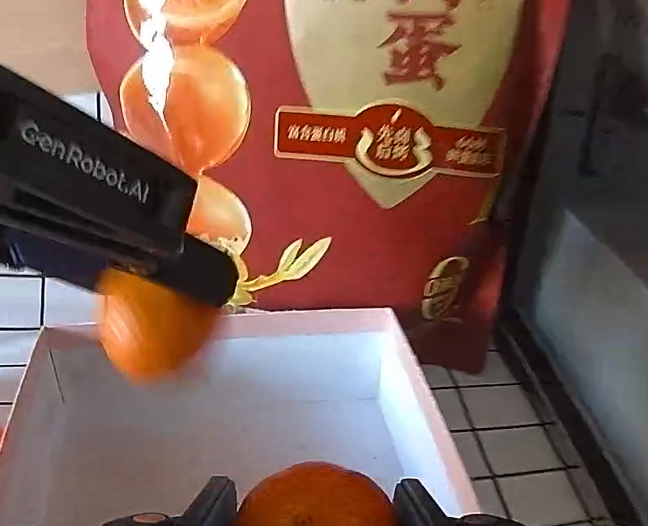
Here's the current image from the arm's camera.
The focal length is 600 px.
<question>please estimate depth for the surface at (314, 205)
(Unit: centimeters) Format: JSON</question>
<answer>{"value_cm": 32.2}</answer>
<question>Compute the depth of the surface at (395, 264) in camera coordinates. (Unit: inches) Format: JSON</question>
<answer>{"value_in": 13.0}</answer>
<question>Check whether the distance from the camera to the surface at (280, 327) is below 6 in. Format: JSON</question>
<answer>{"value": false}</answer>
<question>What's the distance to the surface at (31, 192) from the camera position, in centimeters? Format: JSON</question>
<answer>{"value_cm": 12.8}</answer>
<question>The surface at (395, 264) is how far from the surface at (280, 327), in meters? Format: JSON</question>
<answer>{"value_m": 0.072}</answer>
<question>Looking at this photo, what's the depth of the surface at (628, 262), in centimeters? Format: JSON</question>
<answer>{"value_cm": 28.2}</answer>
